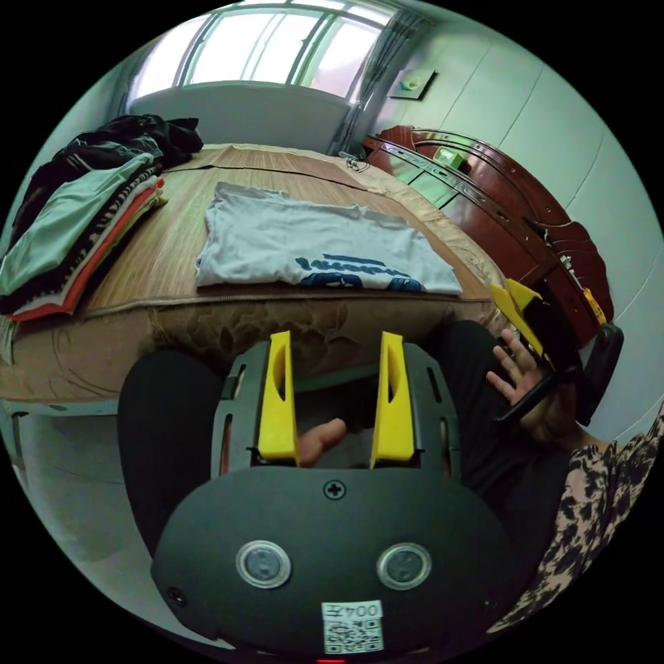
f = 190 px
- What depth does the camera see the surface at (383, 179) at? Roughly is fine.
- 127 centimeters
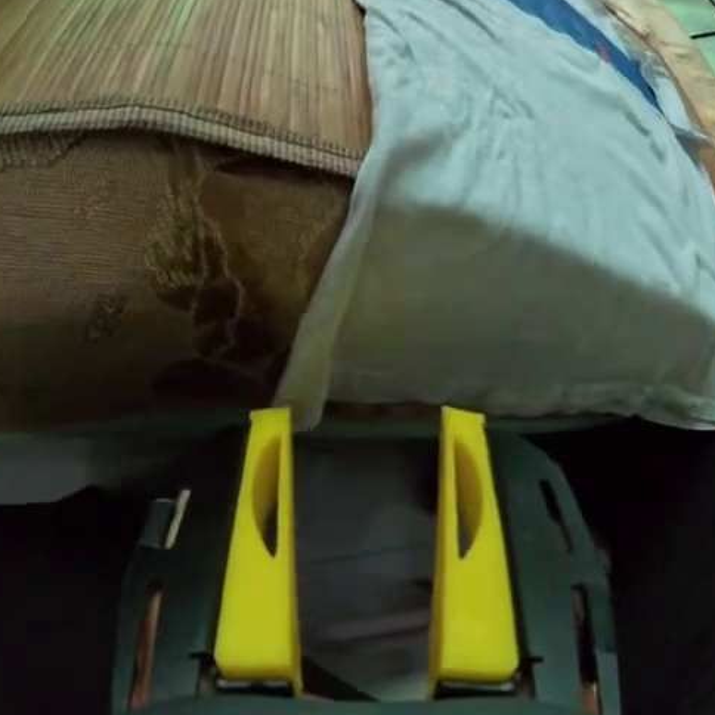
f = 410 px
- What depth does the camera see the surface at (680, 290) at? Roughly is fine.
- 32 centimeters
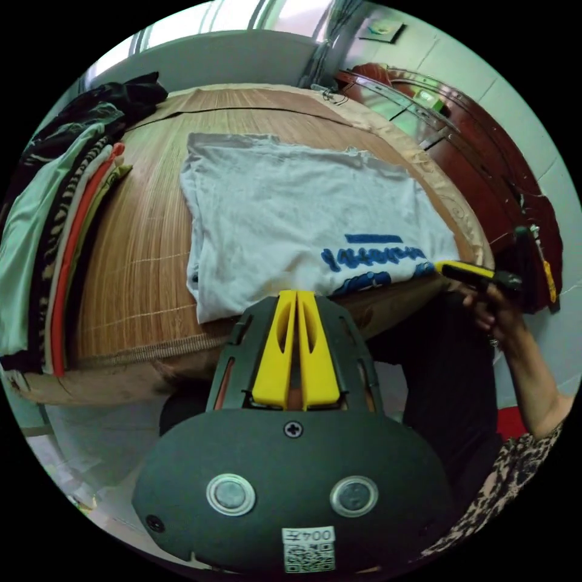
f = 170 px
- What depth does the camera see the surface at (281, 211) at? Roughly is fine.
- 28 centimeters
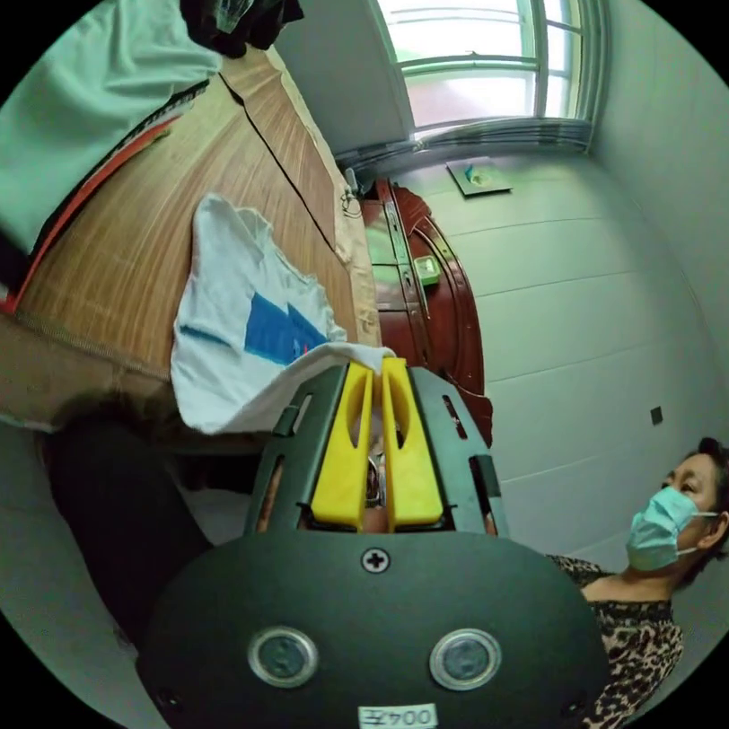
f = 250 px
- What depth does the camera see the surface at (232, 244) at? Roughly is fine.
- 49 centimeters
